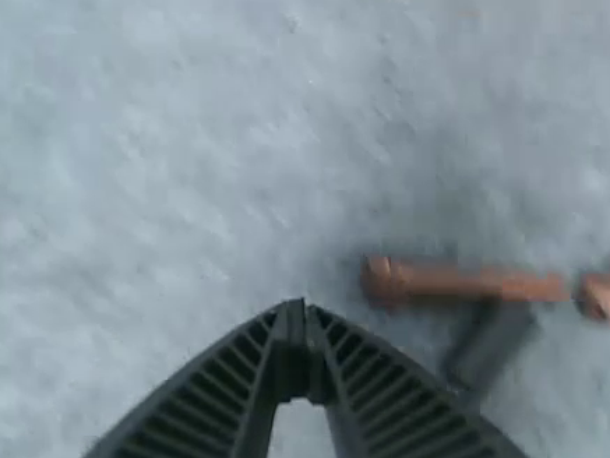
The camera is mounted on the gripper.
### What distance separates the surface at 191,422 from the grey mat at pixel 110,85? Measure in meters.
Straight line: 0.176 m.

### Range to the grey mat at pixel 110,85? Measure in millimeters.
I'd estimate 240 mm.

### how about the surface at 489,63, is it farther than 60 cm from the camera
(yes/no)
no

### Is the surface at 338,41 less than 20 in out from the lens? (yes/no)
yes

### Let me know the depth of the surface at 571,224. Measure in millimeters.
I'd estimate 238 mm.

